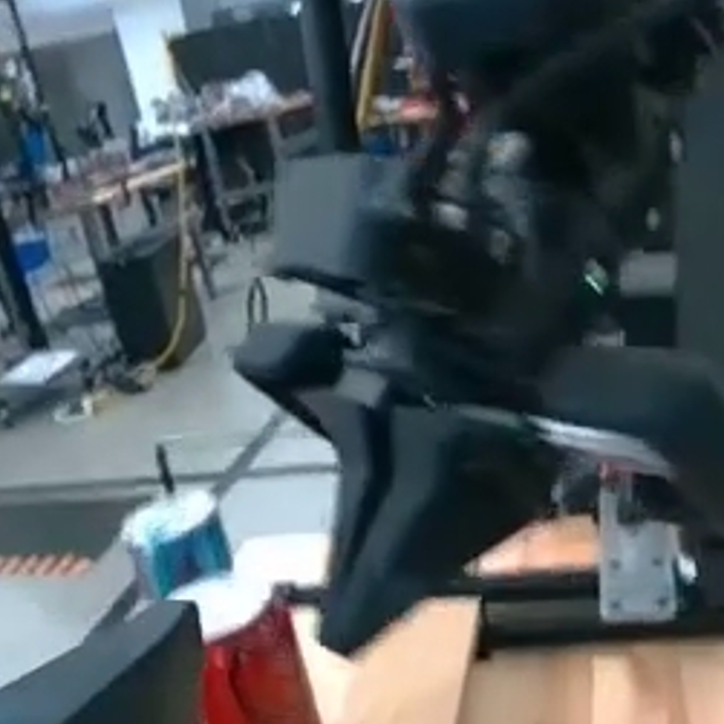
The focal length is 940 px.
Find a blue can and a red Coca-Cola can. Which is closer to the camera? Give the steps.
Blue can: at (171, 535), depth ≈ 49.3 cm
Red Coca-Cola can: at (261, 719), depth ≈ 43.1 cm
Comparison: 43.1 < 49.3
Answer: red Coca-Cola can
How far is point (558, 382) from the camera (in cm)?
23.9
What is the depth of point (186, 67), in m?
5.391
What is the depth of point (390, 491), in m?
0.278
